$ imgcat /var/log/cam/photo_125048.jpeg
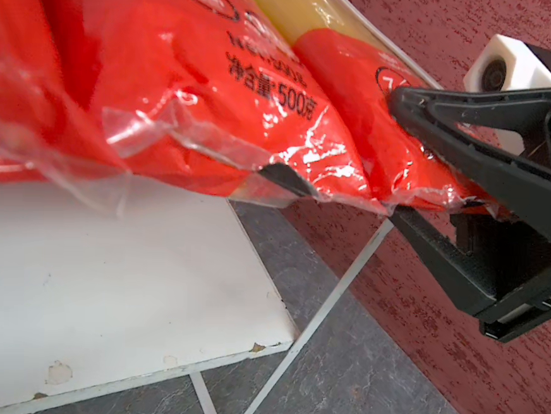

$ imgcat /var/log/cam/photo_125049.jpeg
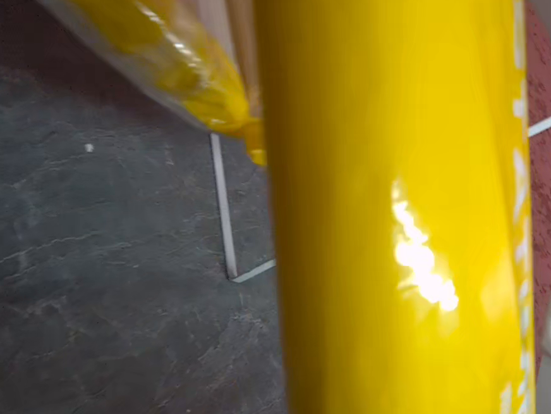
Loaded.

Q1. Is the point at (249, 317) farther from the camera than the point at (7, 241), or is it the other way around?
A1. The point at (249, 317)

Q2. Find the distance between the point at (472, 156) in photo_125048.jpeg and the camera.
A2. 5.3 in

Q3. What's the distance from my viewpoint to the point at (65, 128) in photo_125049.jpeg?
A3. 13.7 in

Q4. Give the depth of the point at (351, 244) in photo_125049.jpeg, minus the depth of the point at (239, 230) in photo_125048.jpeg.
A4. -13.1 in

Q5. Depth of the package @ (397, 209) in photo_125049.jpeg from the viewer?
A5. 2.3 in

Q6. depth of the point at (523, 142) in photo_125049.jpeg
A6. 2.8 in

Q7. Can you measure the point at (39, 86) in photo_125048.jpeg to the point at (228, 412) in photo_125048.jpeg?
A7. 16.7 in

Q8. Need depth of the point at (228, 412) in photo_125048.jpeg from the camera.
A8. 17.2 in

